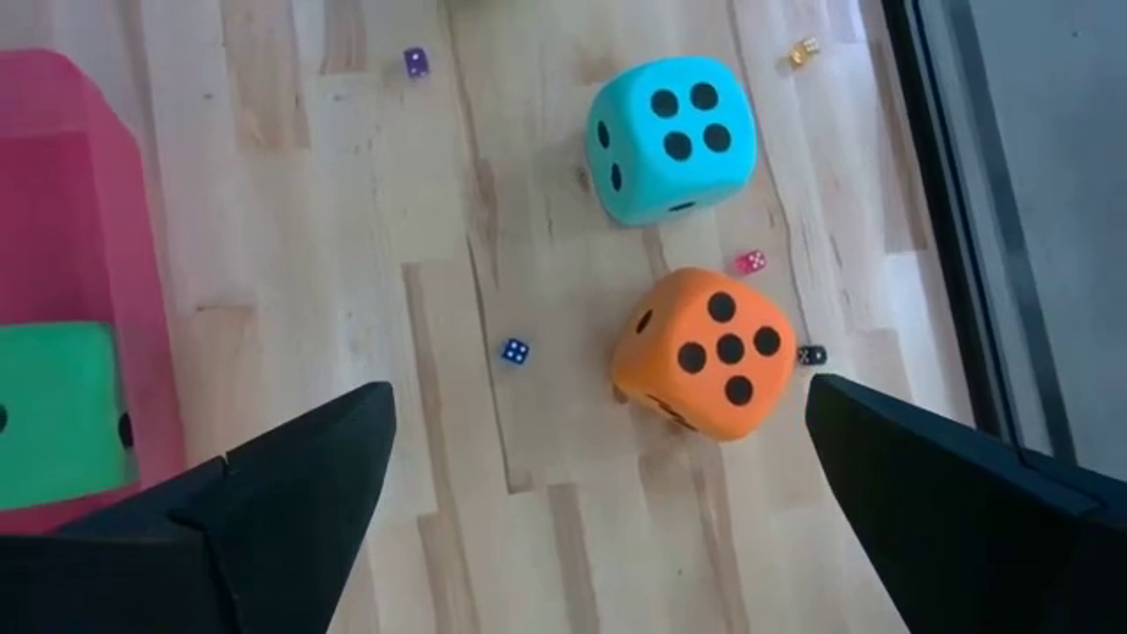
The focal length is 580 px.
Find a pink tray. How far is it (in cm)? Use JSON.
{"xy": [80, 275], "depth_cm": 32.3}
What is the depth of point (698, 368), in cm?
30.9
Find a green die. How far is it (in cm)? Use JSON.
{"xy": [64, 458], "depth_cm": 24.5}
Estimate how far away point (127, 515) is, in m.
0.06
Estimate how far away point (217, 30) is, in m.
0.35
